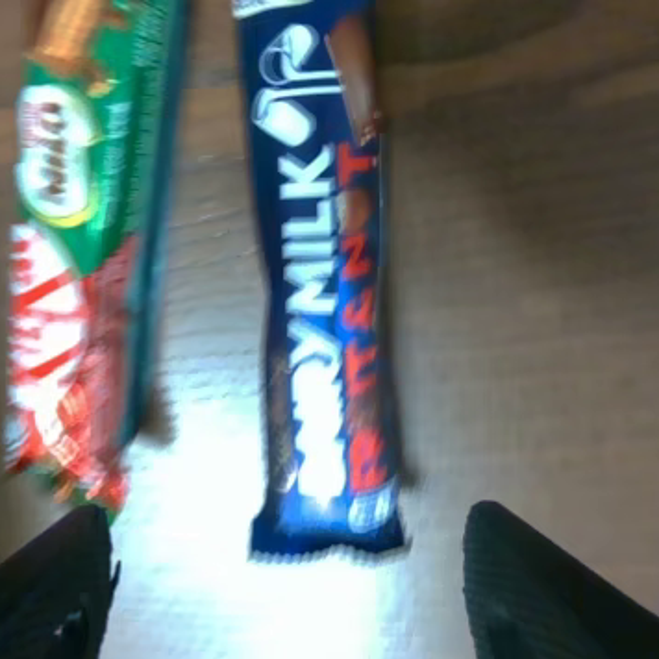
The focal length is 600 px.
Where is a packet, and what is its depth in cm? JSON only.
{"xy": [99, 95], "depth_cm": 12.0}
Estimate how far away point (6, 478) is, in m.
0.18
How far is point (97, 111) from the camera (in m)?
0.12
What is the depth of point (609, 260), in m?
0.13
